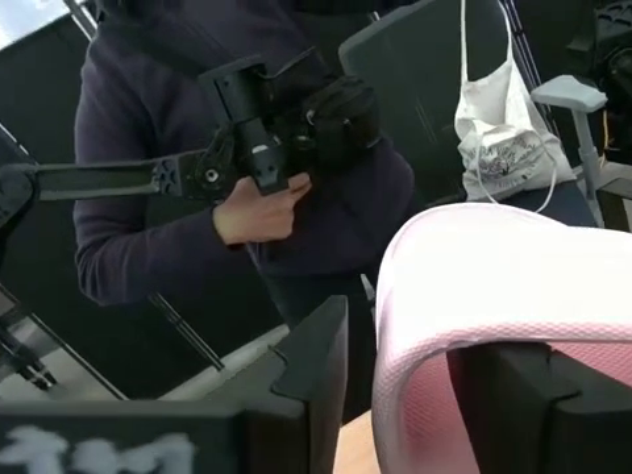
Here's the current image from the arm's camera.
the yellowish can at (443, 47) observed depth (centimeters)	yellowish can not found
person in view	yes
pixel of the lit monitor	not in frame
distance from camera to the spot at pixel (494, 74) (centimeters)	108
